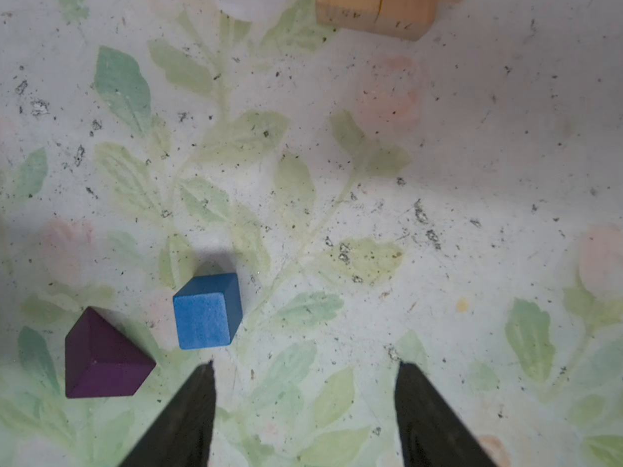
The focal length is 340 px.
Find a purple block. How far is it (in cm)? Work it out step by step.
Pixel: (107, 366)
Endpoints: (65, 339), (129, 395)
Size in pixels = √((129 - 65)² + (395 - 339)²) = 85 px
Real size ≈ 5.4 cm
Depth = focal length × real size / size in pixels = 340 × 5.4 / 85 = 21.6 cm
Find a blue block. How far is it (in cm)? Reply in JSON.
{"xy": [206, 302], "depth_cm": 18.6}
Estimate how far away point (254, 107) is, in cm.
20.3
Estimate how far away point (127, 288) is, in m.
0.219
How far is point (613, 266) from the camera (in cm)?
20.1
